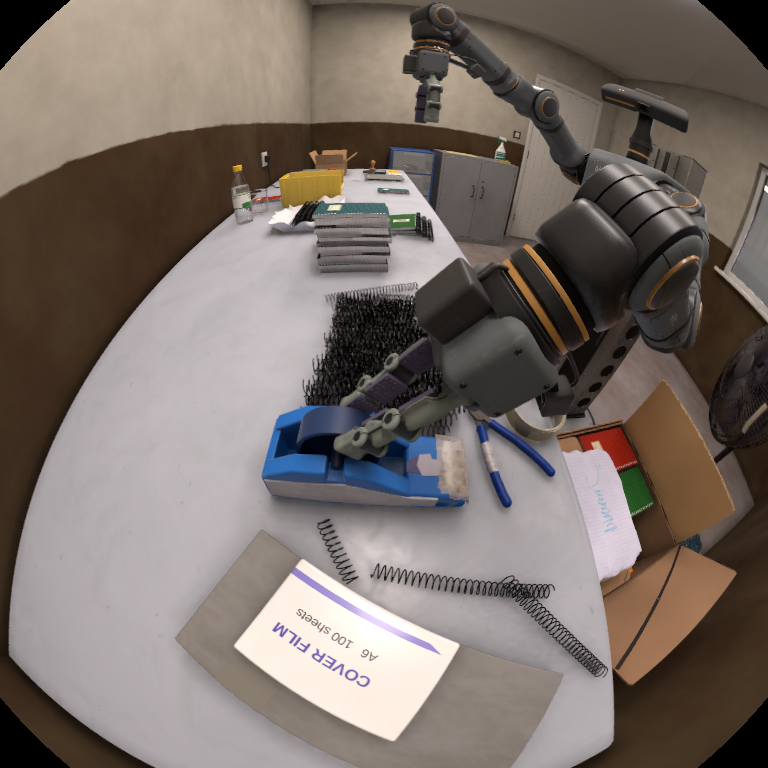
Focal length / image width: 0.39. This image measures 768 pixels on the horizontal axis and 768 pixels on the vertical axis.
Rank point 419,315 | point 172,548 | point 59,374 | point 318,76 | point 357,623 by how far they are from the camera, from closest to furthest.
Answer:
point 419,315
point 357,623
point 172,548
point 59,374
point 318,76

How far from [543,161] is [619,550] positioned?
3.656 meters

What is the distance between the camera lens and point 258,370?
406mm

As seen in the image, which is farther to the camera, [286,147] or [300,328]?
[286,147]

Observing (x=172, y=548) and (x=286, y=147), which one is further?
(x=286, y=147)

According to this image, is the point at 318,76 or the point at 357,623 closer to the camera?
the point at 357,623

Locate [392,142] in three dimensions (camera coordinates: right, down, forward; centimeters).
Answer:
(8.4, -238.7, 227.9)

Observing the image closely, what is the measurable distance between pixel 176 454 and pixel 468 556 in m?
0.359

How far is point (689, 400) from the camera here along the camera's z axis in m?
1.446

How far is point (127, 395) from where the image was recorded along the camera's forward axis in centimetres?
35.8

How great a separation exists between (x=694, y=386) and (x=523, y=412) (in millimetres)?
2725

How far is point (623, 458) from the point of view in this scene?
1.583 feet

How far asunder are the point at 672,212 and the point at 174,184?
103.4cm

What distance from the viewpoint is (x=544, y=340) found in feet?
0.420

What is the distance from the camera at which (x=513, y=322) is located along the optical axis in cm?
12.4

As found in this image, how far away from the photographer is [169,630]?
0.169 m

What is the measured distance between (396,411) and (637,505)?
602 mm

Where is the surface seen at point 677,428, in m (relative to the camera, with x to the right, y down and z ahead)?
(0.578, 0.088, 0.381)

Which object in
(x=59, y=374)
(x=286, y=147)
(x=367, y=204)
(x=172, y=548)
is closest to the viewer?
(x=172, y=548)

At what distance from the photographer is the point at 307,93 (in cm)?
173.5

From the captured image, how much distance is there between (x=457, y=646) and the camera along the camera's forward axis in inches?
6.48

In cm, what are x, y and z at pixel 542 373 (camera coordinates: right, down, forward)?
(7.9, -0.5, 13.4)

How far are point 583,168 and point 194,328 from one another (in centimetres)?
102.7
